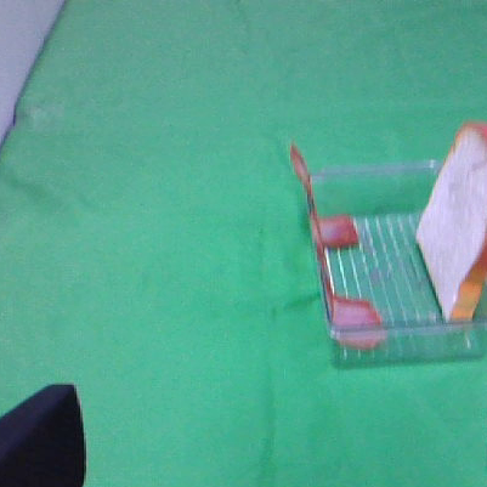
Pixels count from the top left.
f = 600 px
Operator: In a right-to-left scan of the image, is the tray located at <356, 254> met after or before the midpoint?
Robot: before
Operator: Starting from the centre of the picture, which direction leads toward the tray located at <356, 254>, left or right?
Robot: right
